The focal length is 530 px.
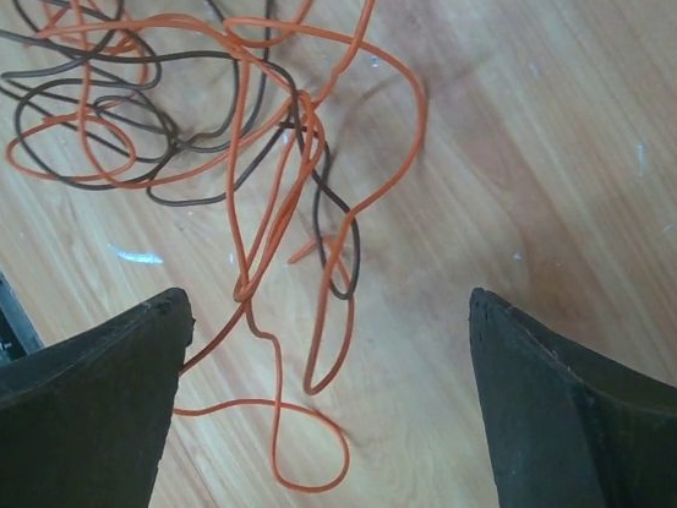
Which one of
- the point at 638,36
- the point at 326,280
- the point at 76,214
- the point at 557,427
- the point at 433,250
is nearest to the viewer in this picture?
the point at 557,427

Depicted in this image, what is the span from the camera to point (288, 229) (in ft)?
0.605

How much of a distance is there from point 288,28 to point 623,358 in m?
0.136

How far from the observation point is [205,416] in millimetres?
241

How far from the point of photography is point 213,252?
0.207 metres

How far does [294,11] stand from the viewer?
158 millimetres

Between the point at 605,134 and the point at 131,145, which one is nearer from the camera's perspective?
the point at 605,134

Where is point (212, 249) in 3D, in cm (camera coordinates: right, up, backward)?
(-4.9, 0.2, -20.7)

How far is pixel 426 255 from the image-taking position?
6.34 inches

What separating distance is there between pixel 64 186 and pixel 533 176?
8.14 inches

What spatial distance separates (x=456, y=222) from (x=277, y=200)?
0.064 metres

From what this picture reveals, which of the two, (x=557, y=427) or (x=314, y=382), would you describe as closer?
(x=557, y=427)

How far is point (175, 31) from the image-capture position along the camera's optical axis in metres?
0.183

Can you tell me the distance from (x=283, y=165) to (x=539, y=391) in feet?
0.377

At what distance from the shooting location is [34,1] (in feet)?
0.706

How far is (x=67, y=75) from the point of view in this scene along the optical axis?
21.9cm

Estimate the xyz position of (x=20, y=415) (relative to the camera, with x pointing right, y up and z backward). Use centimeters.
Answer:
(-4.5, -2.3, -7.5)

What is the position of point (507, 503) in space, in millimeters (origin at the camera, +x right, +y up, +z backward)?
(36, -53, -112)

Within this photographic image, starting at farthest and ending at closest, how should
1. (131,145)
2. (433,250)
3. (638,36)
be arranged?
1. (131,145)
2. (433,250)
3. (638,36)

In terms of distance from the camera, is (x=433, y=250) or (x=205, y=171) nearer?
(x=433, y=250)

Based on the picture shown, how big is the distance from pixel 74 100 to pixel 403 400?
18.2 cm

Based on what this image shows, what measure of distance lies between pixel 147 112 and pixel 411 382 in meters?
0.141

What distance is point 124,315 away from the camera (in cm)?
12.1
